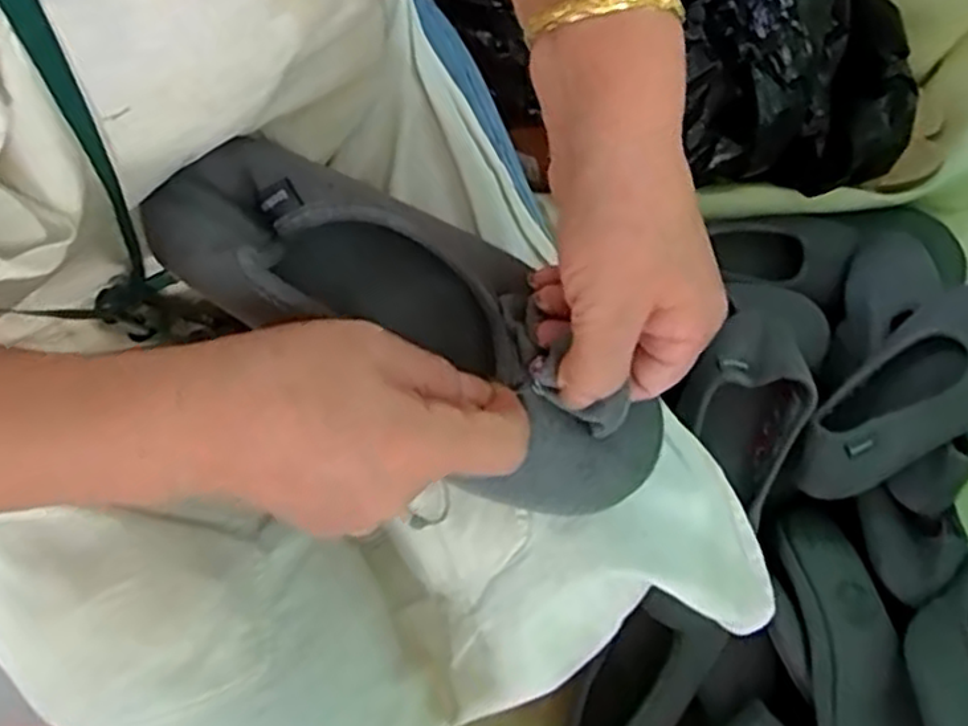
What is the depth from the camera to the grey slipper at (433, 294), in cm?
35.1
